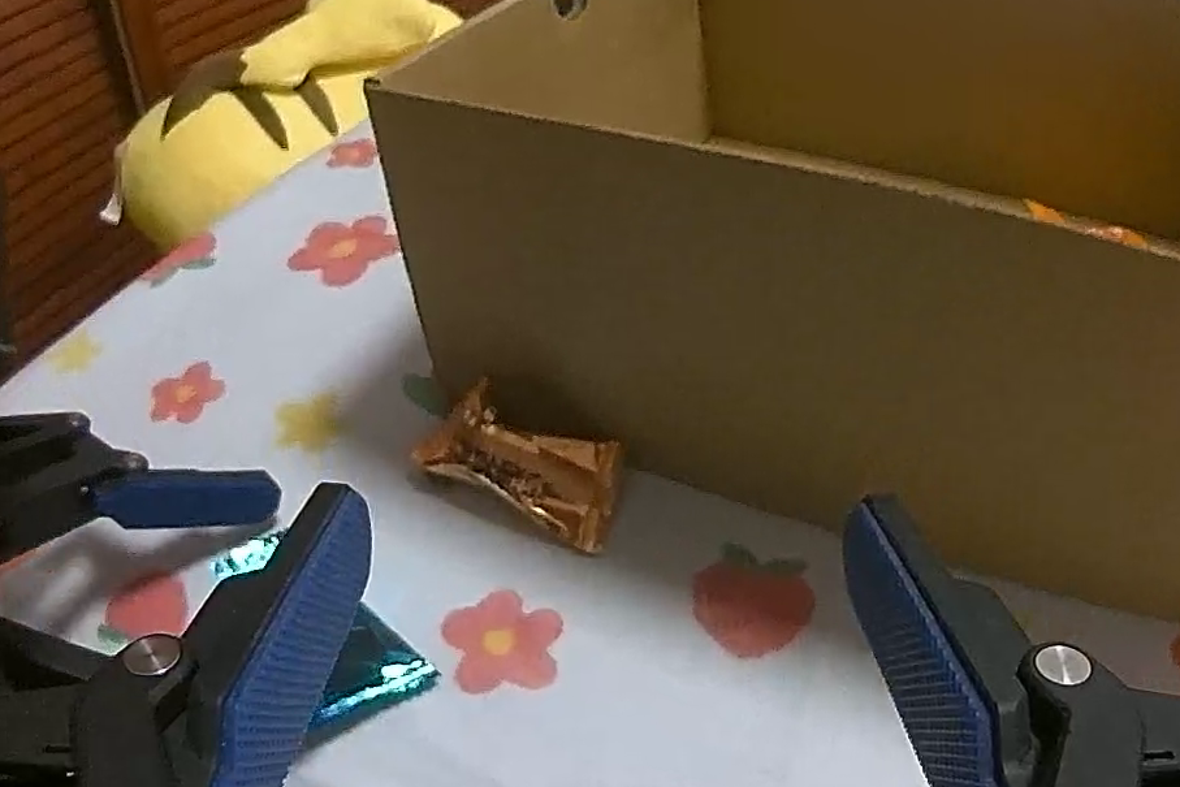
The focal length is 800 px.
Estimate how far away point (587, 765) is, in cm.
17.3
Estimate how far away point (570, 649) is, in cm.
20.0
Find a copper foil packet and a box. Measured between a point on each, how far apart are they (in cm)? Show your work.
Copper foil packet: pixel (558, 483), depth ≈ 23.1 cm
Box: pixel (725, 219), depth ≈ 17.1 cm
Difference across the image ≈ 8.3 cm
Depth difference = 23.1 − 17.1 = 6.0 cm
Total distance = √(difference across the image² + depth difference²) = √(8.3² + 6.0²) = 10.2 cm
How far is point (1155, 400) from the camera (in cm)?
14.3
